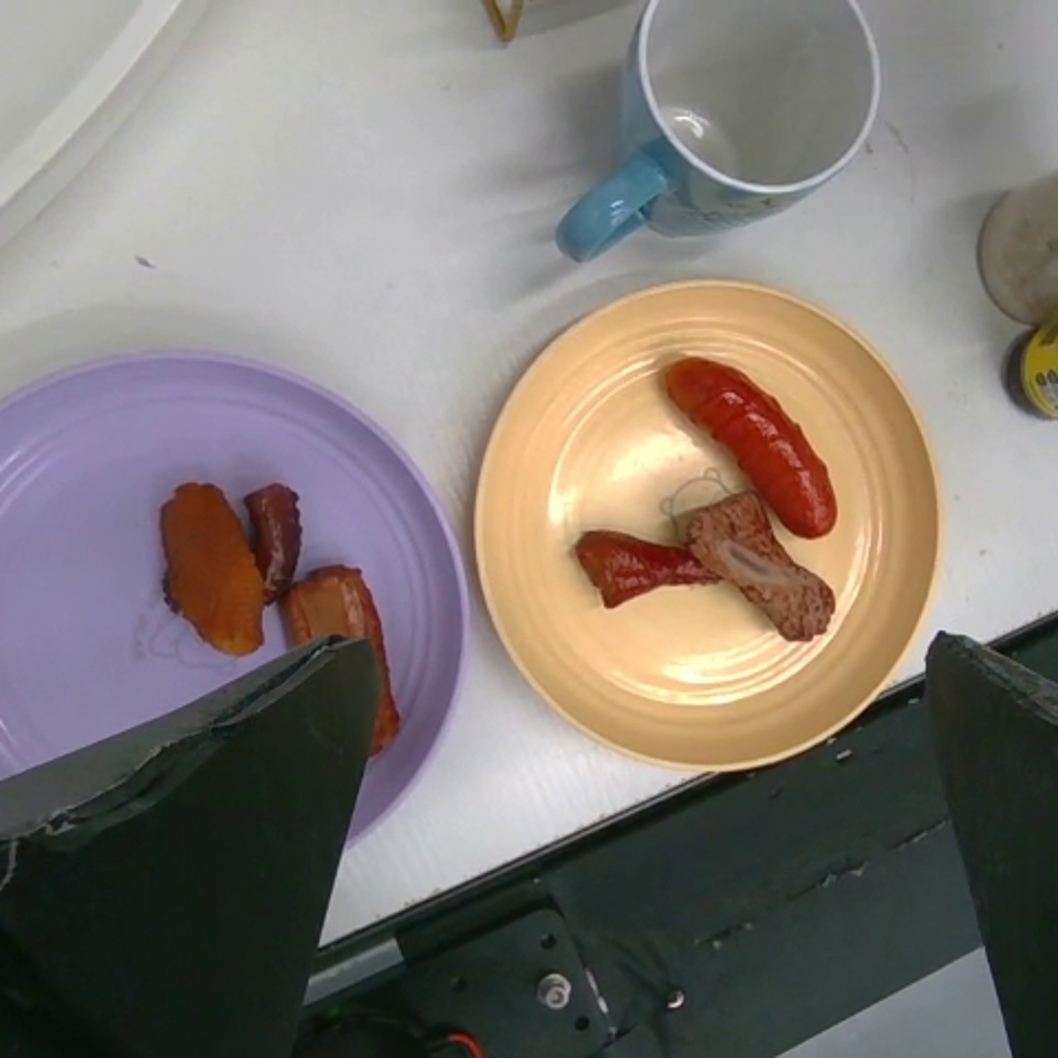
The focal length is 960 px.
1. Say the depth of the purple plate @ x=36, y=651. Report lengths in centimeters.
34.5
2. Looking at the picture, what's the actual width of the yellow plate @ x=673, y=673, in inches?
7.7
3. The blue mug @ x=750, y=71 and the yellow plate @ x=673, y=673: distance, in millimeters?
239
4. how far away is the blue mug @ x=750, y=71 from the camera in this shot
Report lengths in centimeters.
36.1
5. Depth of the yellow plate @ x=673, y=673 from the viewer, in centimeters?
40.3
